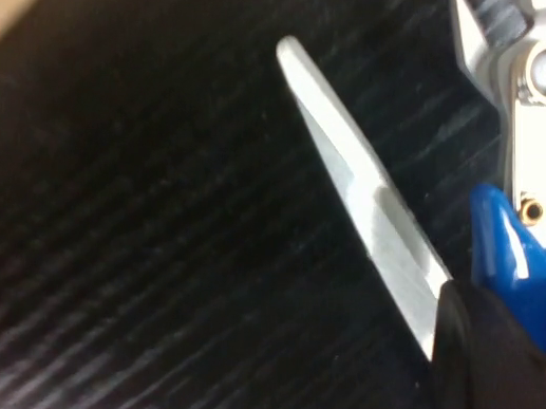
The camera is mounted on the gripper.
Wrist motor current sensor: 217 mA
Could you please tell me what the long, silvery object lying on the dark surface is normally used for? It looks like a blade, which is normally used for cutting things.
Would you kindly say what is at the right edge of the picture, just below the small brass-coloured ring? A glossy blue, pointed piece
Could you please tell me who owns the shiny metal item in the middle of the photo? I'm sorry, but the photo can't show who owns it.
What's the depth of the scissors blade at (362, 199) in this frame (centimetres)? 13.4 centimeters
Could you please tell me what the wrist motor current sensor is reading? The wrist motor current sensor is reading 217 mA.
